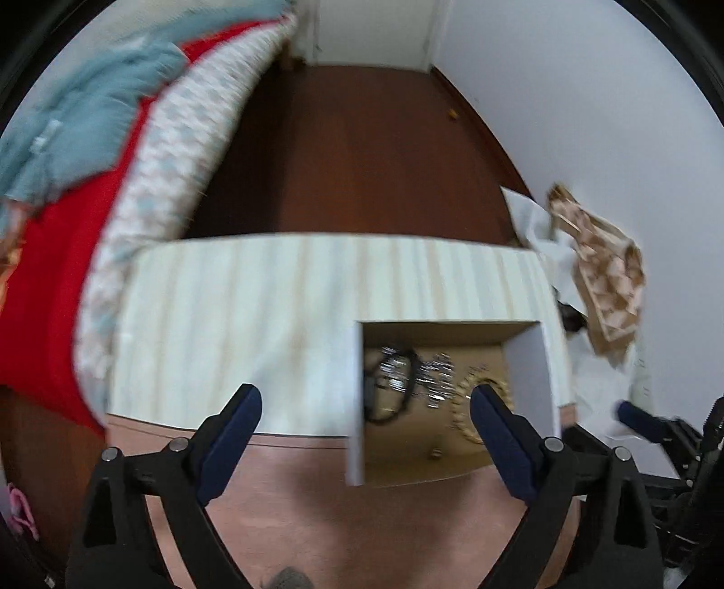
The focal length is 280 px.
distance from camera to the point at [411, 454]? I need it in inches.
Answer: approx. 9.3 inches
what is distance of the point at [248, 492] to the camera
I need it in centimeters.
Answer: approx. 20.4 centimeters
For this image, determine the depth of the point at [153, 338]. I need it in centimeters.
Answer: approx. 24.5 centimeters
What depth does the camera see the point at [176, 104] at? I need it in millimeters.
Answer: approx. 369 millimeters
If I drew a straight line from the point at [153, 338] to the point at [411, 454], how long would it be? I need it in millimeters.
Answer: approx. 302 millimeters
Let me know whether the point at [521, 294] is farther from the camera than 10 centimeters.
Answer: yes
